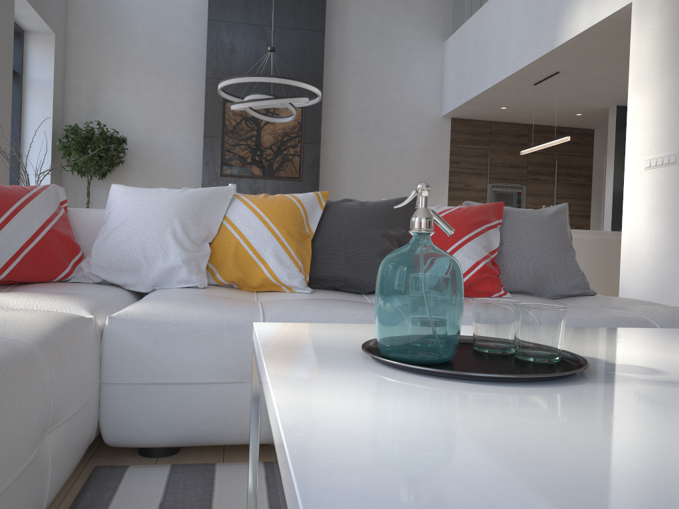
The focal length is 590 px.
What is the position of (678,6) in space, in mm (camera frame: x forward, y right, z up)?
(3878, 2237, 1633)

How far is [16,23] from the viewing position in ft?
21.9

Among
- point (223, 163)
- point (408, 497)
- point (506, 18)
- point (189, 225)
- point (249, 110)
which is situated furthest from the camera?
point (223, 163)

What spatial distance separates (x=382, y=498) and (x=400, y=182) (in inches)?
314

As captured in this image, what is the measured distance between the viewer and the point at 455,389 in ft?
2.28

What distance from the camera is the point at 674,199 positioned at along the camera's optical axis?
386 cm

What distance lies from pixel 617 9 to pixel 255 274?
390 cm

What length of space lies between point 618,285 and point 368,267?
4101mm

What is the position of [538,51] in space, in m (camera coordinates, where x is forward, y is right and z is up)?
(5.69, 1.92, 1.97)

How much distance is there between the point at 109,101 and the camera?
7532 millimetres

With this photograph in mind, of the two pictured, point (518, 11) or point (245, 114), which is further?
point (245, 114)

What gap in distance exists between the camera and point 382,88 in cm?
817

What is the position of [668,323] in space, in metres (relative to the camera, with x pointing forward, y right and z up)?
(1.86, 1.04, -0.22)

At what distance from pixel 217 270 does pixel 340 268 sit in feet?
1.52

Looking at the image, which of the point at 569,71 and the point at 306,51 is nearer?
the point at 569,71

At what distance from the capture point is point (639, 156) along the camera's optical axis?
420cm

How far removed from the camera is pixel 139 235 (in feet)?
7.04

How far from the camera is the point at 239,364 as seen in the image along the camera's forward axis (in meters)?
1.58

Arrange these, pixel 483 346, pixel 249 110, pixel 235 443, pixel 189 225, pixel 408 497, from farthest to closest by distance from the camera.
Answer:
1. pixel 249 110
2. pixel 189 225
3. pixel 235 443
4. pixel 483 346
5. pixel 408 497

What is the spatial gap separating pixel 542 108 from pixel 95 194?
587 cm

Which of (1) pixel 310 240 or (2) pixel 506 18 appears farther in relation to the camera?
(2) pixel 506 18

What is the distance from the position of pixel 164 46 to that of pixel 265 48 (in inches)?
52.1

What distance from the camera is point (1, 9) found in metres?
5.40
